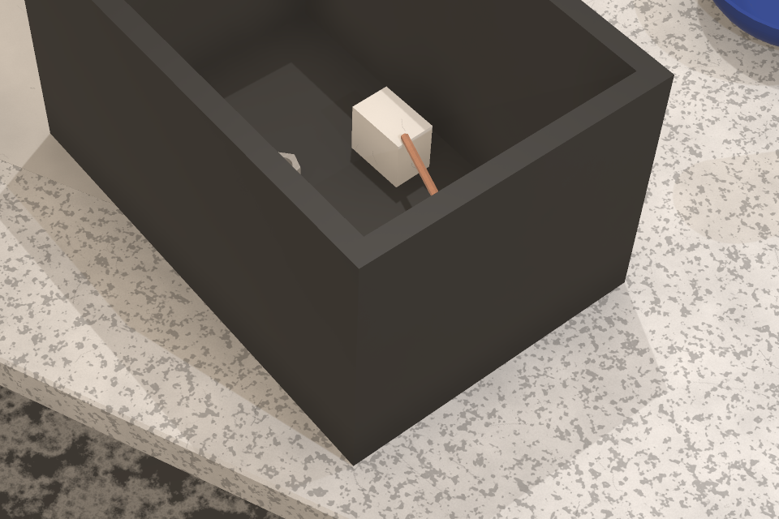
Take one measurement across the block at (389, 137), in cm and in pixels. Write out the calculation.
True size ≈ 4.3 cm
Edges: (368, 161), (414, 110)
Size in pixels = √((414 - 368)² + (161 - 110)²) = 69 px
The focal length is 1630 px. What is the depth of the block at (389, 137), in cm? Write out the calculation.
Depth = focal length · true size / size in pixels = 1630 · 4.3 / 69 = 101.6 cm
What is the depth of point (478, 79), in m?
0.936
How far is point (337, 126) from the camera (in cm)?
100.8
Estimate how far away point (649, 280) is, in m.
0.945
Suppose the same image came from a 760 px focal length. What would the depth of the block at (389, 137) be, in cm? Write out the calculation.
Depth = focal length · true size / size in pixels = 760 · 4.3 / 69 = 47.4 cm
